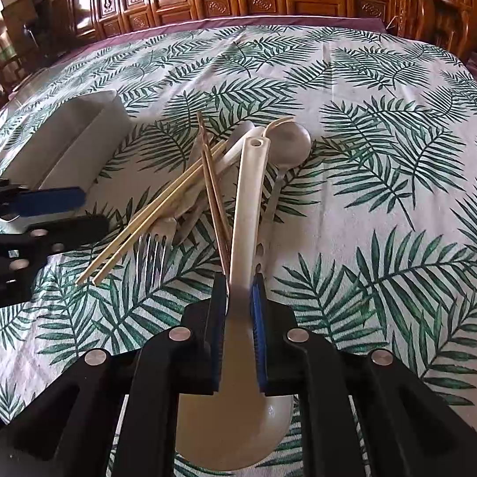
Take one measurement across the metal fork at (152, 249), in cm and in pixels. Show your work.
True size ≈ 5.5 cm
Edge pixels: (143, 284), (162, 217)
Apparent size = √((162 - 143)² + (284 - 217)²) = 70 px
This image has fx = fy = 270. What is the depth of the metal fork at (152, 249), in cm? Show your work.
Depth = focal length × true size / apparent size = 270 × 5.5 / 70 = 21.2 cm
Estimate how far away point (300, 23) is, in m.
0.83
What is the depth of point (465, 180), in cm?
20.4
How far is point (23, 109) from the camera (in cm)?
52.9
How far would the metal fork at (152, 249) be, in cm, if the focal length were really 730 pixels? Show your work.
Depth = focal length × true size / apparent size = 730 × 5.5 / 70 = 57.4 cm
